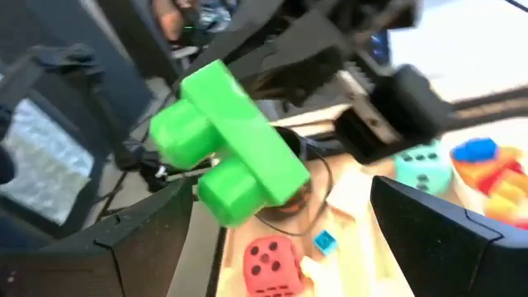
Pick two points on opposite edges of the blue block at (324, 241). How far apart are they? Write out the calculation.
Real size ~ 3.6 cm
Edges: (318, 234), (332, 250)
Size in pixels = sqrt((332 - 318)**2 + (250 - 234)**2) = 21 px
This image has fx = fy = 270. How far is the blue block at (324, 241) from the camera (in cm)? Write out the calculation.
Depth = focal length * real size / size in pixels = 270 * 3.6 / 21 = 46.3 cm
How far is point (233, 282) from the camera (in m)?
0.51
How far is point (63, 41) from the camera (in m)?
2.53
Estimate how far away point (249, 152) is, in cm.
9.4
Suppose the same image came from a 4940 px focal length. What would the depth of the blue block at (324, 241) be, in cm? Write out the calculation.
Depth = focal length * real size / size in pixels = 4940 * 3.6 / 21 = 846.9 cm
